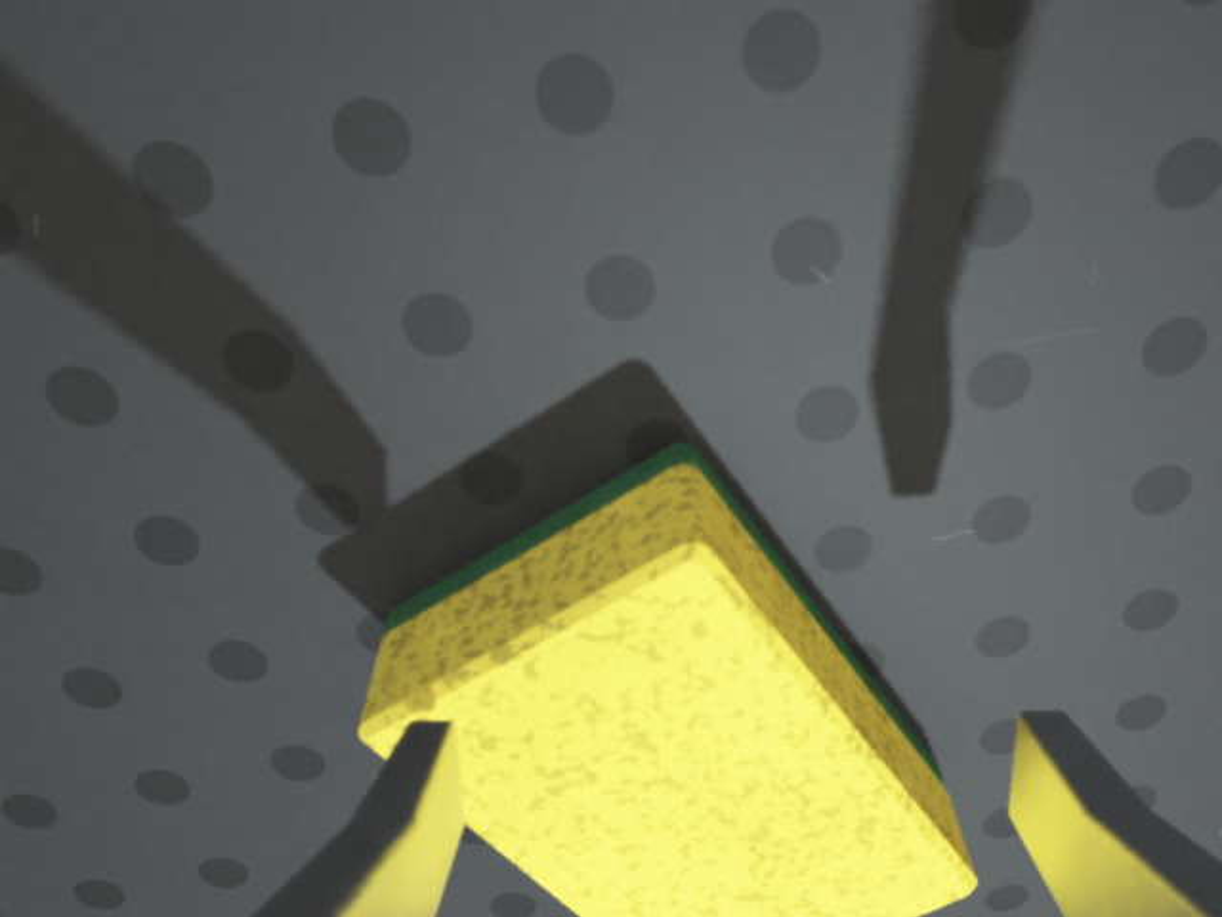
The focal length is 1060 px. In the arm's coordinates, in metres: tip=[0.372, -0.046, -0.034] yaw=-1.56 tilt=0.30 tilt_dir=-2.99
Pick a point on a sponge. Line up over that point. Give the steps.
Sponge: pixel (674, 736)
Going straight down, the gripper lands at: (727, 694)
Offset right in the picture ≈ -0.009 m
Offset up in the picture ≈ -0.010 m
Picture right, in the arm's axes = (cos(yaw), sin(yaw)) = (cos(-1.56), sin(-1.56)) = (0.011, -1.000)
Picture up, in the arm's axes = (-sin(yaw), cos(yaw)) = (1.000, 0.011)
Move = offset right · picture right + offset up · picture up = -0.009 · (0.011, -1.000) + (-0.010) · (1.000, 0.011) = (-0.010, 0.009) m
Target = tip + move = (0.372, -0.046) + (-0.010, 0.009) = (0.362, -0.037) m
Distance to move = √((-0.010)² + 0.009²) = 0.013 m
Lined up already (within 0.02 m)? 0.013 < 0.02, so yes
